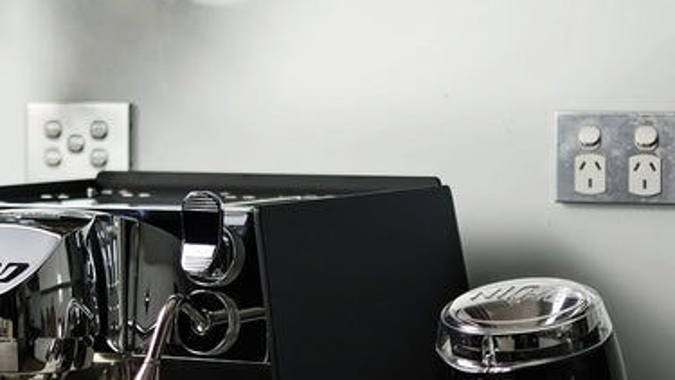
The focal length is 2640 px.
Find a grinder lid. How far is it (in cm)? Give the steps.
Pixel: (521, 325)
Opposite edges: (438, 337), (605, 312)
Size in the image = sqrt((605 - 438)^2 + (337 - 312)^2) = 169 px
Actual size ≈ 11.3 cm
Distance = focal length * actual size / size in the image = 2640 * 11.3 / 169 = 176.5 cm
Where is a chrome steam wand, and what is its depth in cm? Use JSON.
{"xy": [150, 368], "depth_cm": 173.5}
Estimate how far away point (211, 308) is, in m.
1.762
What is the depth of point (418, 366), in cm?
189.5
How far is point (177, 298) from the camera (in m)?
1.765
